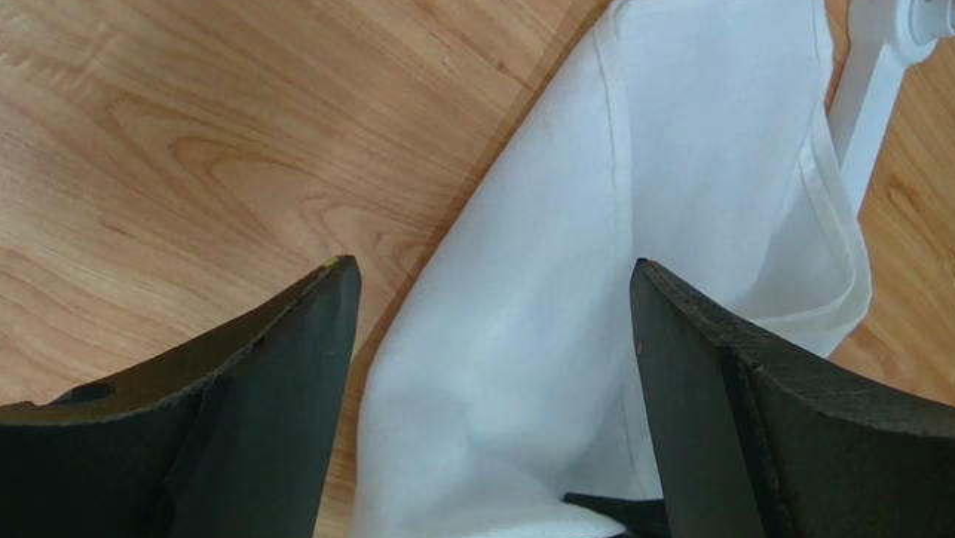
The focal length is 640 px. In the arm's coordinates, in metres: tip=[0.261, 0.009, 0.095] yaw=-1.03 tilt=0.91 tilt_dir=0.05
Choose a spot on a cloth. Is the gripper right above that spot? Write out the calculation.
Cloth: pixel (666, 164)
Spot straight below the gripper: (357, 217)
Error right in the picture ≈ 0.135 m
Error up in the picture ≈ 0.017 m
Picture right, in the arm's axes = (cos(yaw), sin(yaw)) = (cos(-1.03), sin(-1.03)) = (0.515, -0.857)
Picture up, in the arm's axes = (-sin(yaw), cos(yaw)) = (0.857, 0.515)
Move = error right × picture right + error up × picture up = 0.135 × (0.515, -0.857) + 0.017 × (0.857, 0.515) = (0.084, -0.107) m
Goal = tip + move = (0.261, 0.009) + (0.084, -0.107) = (0.345, -0.098) m
Distance to move = √(0.084² + (-0.107)²) = 0.136 m
Lined up (within 0.02 m)? 0.136 ≥ 0.02, so no
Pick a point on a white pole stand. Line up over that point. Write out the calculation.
White pole stand: pixel (912, 11)
Spot straight below the gripper: (357, 217)
Error right in the picture ≈ 0.308 m
Error up in the picture ≈ 0.100 m
Picture right, in the arm's axes = (cos(yaw), sin(yaw)) = (cos(-1.03), sin(-1.03)) = (0.515, -0.857)
Picture up, in the arm's axes = (-sin(yaw), cos(yaw)) = (0.857, 0.515)
Move = error right × picture right + error up × picture up = 0.308 × (0.515, -0.857) + 0.100 × (0.857, 0.515) = (0.244, -0.212) m
Goal = tip + move = (0.261, 0.009) + (0.244, -0.212) = (0.505, -0.203) m
Distance to move = √(0.244² + (-0.212)²) = 0.323 m
Lined up to begin with (within 0.02 m)? 0.323 ≥ 0.02, so no
